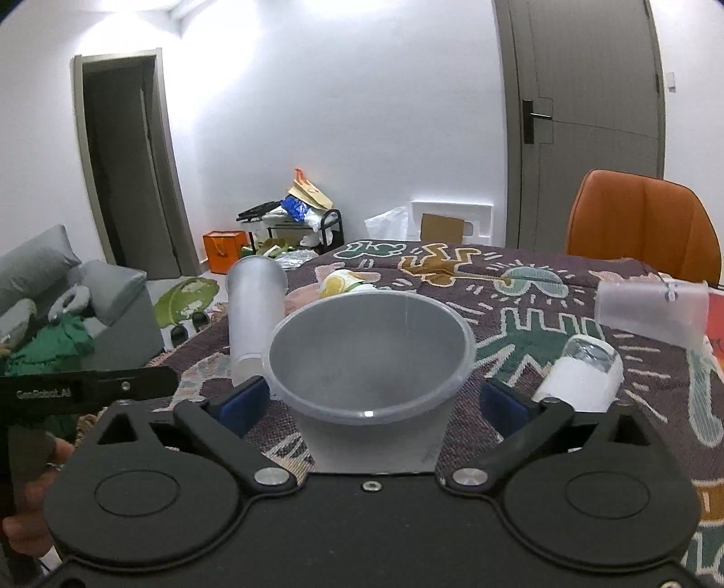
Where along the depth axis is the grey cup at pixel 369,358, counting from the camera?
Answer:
Judging by eye, the grey cup at pixel 369,358 is 0.17 meters from the camera.
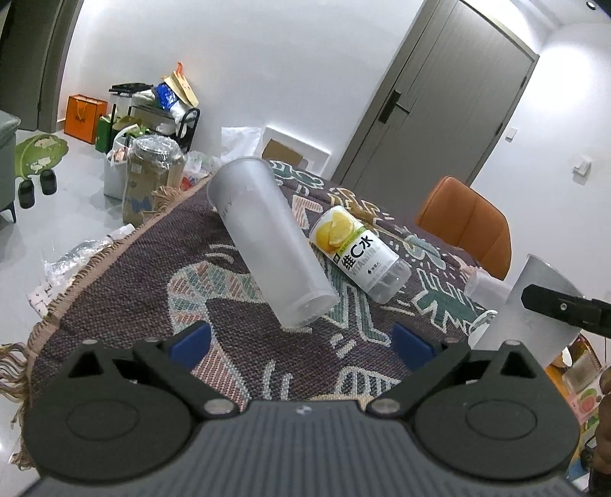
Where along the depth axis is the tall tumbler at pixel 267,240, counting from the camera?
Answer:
Judging by eye, the tall tumbler at pixel 267,240 is 0.25 meters from the camera.
